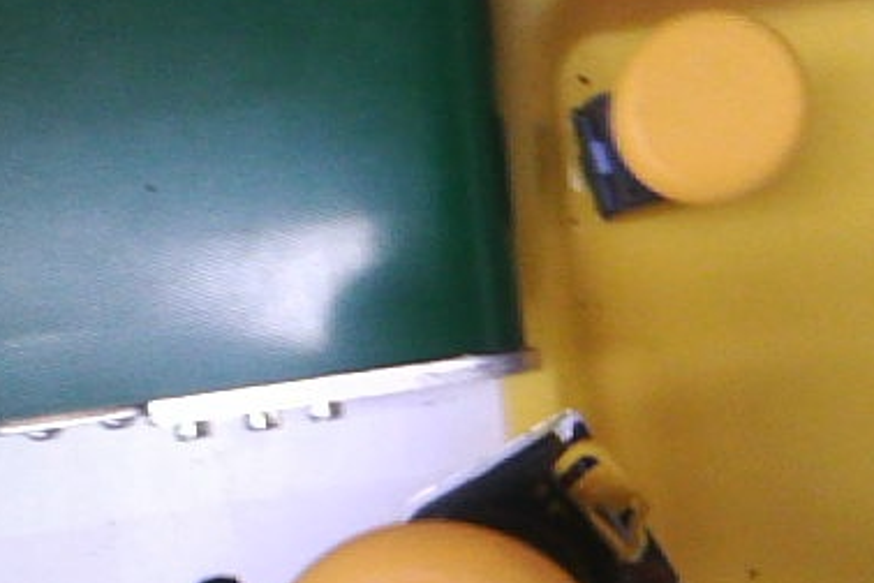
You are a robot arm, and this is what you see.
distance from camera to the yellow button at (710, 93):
22 centimetres.
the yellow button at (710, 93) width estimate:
4 centimetres.
